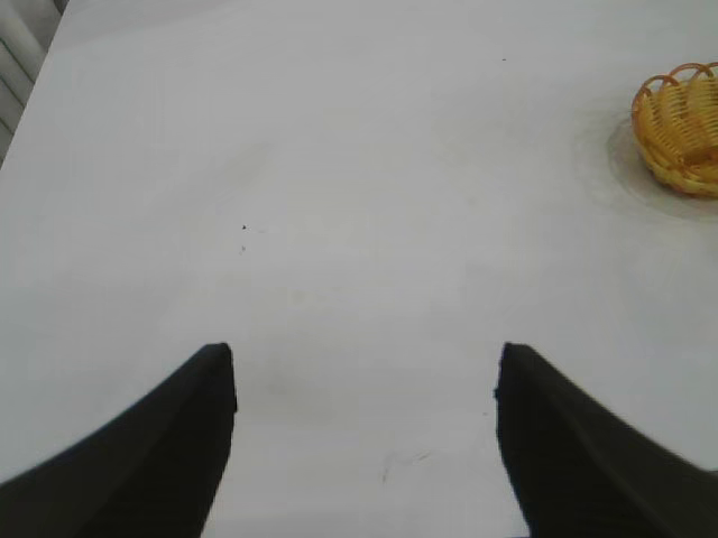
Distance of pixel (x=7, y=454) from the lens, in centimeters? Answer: Estimated at 33.9 centimeters.
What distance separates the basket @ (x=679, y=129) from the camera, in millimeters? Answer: The camera is 451 millimeters from the basket @ (x=679, y=129).
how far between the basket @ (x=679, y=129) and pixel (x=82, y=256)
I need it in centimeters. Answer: 45.7 centimeters or so.
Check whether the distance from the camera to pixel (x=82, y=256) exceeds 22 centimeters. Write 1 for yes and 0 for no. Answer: 1
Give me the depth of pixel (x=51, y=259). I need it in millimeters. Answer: I'd estimate 417 millimeters.
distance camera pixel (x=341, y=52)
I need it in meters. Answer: It's roughly 0.548 meters from the lens.
